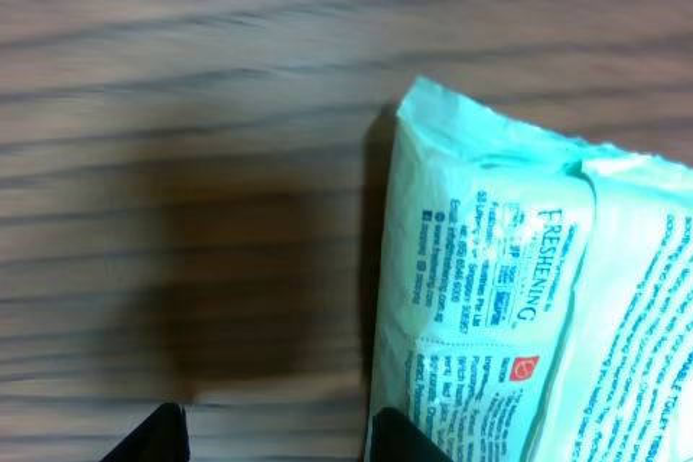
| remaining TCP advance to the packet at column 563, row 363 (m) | 0.009 |
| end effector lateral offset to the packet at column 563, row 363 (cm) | right: 5.9 |
